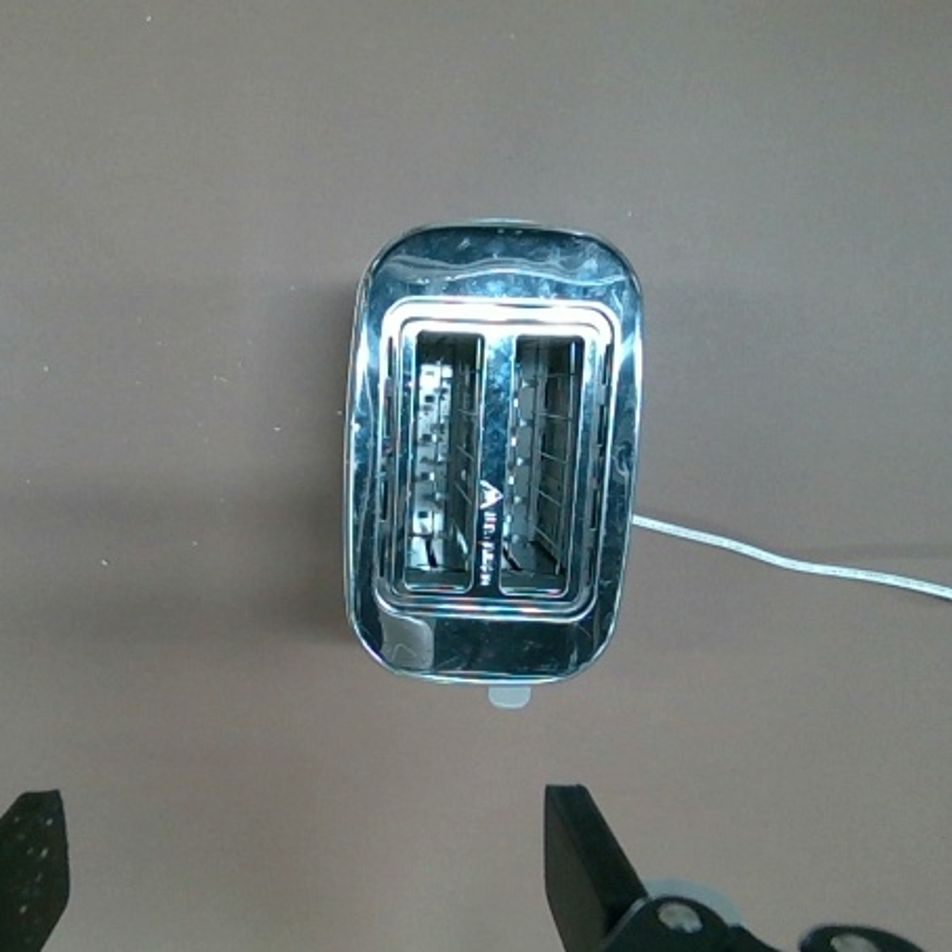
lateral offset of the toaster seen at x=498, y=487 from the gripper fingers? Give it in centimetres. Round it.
right 9 centimetres
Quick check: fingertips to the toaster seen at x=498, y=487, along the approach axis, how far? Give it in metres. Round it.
around 0.28 metres
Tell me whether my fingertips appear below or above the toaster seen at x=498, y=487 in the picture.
below
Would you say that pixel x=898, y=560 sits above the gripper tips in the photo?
yes
